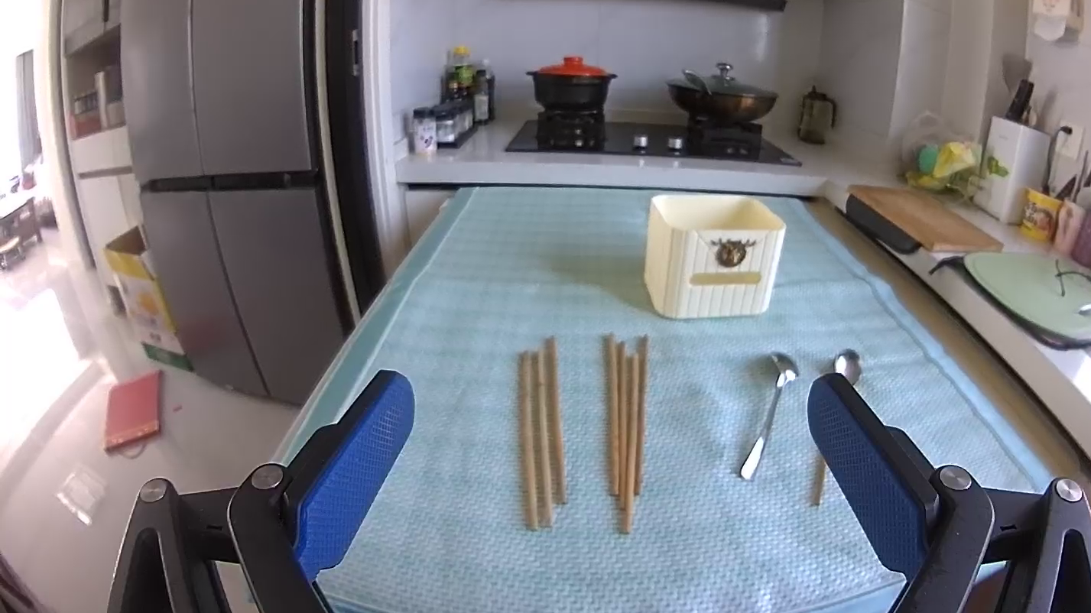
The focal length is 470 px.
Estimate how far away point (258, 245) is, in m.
1.010
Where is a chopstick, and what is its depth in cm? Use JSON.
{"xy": [550, 344], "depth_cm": 53.9}
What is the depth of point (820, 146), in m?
1.424
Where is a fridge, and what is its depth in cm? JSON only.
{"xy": [244, 241], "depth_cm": 100.4}
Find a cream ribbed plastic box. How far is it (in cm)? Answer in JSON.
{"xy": [711, 248], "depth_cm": 55.5}
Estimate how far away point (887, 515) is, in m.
0.067
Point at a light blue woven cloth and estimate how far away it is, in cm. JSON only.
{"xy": [728, 572], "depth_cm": 27.5}
